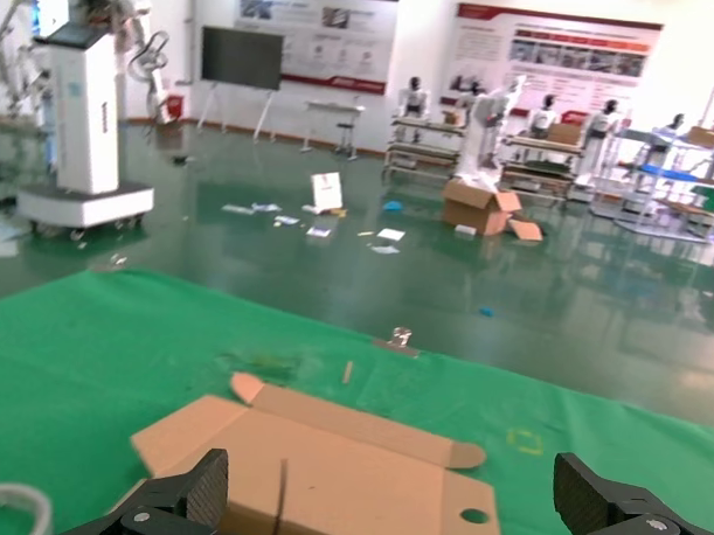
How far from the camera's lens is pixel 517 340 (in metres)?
2.66

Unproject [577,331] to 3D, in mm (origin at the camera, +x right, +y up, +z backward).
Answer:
(1423, -410, -2915)

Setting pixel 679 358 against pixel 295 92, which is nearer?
pixel 679 358

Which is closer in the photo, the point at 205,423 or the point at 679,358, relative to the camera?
the point at 205,423

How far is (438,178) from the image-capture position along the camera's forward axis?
22.368 feet

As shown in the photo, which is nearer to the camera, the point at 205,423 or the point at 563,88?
the point at 205,423

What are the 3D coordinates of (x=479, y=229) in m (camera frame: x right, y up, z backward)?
(1.116, 0.346, -4.147)

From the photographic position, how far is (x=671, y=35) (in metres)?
6.11

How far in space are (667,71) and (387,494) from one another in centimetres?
780.7

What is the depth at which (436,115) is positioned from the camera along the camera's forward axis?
719.3 cm

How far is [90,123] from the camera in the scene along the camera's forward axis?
2.59 m

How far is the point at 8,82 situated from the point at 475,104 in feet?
16.66

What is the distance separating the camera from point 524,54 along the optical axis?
663.3cm

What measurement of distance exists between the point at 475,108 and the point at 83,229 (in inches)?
173.92

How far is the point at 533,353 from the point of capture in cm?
255.8

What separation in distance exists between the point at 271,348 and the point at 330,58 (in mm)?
7510

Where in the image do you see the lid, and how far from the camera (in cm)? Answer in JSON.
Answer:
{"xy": [337, 464], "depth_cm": 45.1}

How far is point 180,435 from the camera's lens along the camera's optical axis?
0.43m
